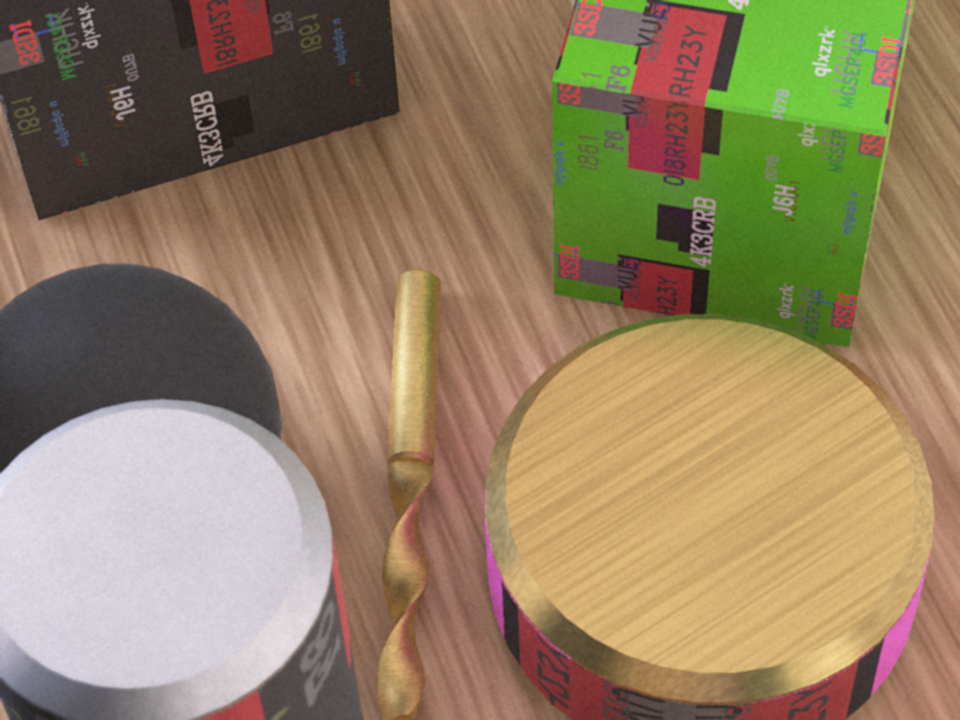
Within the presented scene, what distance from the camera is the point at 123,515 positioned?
0.349m

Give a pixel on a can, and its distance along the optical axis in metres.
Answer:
(706,526), 0.458 metres

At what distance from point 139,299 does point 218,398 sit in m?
0.024

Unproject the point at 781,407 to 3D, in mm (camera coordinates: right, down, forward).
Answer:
(58, 9, 472)

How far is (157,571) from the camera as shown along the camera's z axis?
343 mm

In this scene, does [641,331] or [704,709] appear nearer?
[704,709]

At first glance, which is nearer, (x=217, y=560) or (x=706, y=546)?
(x=217, y=560)

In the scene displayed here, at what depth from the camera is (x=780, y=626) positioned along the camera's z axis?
1.463ft

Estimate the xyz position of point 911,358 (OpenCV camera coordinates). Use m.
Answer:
(0.091, 0.000, 0.519)

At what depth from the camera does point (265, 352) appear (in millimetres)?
524

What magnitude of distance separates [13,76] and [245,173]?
65 millimetres

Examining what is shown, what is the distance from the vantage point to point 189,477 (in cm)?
35.2

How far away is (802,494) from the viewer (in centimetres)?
46.1

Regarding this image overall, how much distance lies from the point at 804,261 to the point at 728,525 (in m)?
0.068

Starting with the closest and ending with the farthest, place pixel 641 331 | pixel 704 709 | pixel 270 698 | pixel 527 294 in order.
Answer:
pixel 270 698 < pixel 704 709 < pixel 641 331 < pixel 527 294

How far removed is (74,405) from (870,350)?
0.173 meters

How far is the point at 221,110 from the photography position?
0.536 metres

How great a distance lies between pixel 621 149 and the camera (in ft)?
1.581
